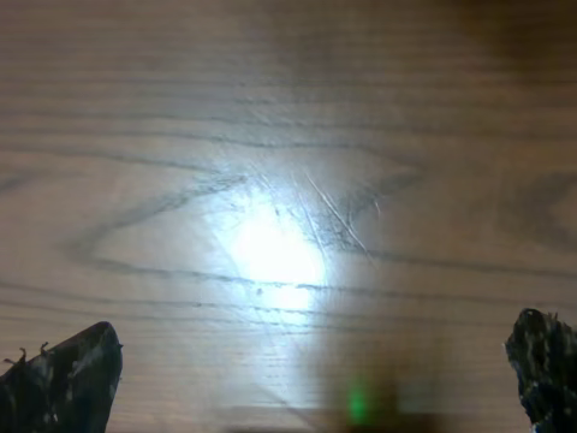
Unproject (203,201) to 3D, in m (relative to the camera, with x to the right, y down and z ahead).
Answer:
(-0.042, -0.008, 0.198)

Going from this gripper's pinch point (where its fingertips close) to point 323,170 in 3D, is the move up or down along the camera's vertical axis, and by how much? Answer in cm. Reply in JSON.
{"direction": "up", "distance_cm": 5.6}

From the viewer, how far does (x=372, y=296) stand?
0.212 metres

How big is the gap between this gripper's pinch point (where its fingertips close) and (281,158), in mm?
109

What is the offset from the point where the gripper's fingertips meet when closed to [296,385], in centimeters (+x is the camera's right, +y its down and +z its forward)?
(0.1, 7.3, 15.2)

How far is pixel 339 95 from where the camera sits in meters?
0.169

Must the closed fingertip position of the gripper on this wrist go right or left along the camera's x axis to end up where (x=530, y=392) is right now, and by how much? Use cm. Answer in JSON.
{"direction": "right", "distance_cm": 5.2}

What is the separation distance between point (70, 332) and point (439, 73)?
0.828 feet

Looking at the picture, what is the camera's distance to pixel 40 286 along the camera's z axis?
23.2cm

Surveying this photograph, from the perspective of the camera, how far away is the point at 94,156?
19.3cm

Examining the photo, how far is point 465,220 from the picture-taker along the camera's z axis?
7.41 inches

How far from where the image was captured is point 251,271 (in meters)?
0.213

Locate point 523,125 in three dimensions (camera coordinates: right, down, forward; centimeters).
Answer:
(10.4, -4.0, 16.6)

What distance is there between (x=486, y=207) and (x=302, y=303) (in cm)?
10.8

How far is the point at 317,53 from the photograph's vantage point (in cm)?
16.3

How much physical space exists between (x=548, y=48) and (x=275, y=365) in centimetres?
21.5

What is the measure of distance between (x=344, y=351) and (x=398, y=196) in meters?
0.103

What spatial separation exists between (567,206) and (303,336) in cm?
15.4

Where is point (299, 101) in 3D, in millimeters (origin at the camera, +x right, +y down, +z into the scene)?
(5, -51, 172)

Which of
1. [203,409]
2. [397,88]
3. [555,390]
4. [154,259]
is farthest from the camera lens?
[203,409]

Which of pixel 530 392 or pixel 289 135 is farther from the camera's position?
pixel 289 135

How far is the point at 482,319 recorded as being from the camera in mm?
212

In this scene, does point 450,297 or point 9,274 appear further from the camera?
point 9,274

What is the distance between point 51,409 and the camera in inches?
2.75

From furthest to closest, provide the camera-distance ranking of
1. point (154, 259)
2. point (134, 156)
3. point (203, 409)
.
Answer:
point (203, 409), point (154, 259), point (134, 156)

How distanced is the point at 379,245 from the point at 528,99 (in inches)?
3.69

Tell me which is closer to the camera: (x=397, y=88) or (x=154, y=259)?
(x=397, y=88)
